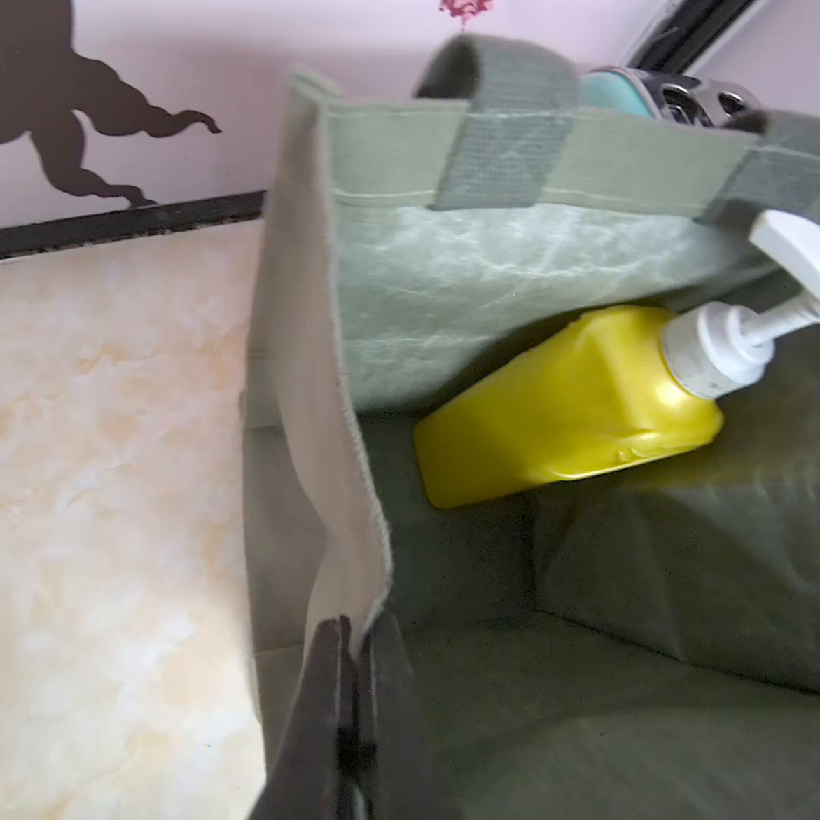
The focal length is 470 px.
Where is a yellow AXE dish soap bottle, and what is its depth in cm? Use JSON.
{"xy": [601, 401], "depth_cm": 21.9}
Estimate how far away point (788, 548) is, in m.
0.20
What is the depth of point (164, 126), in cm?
36.8
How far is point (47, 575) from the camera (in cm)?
29.9
